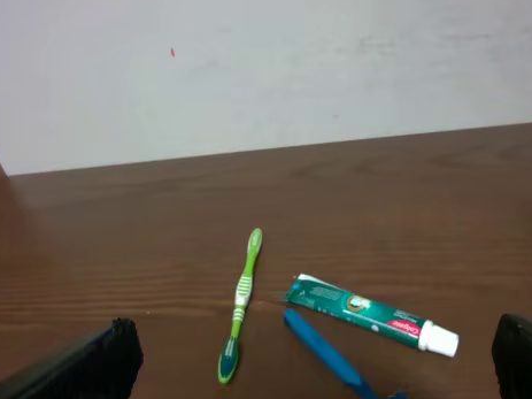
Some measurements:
i wonder if the teal toothpaste tube is wider than 1 centimetre
(yes/no) yes
depth from camera for the toothbrush @ (229, 355)
Use cm. Say it as you would aloud. twenty-seven centimetres
How big is the teal toothpaste tube along its longest side? Use cm. Say it as you would aloud. fourteen centimetres
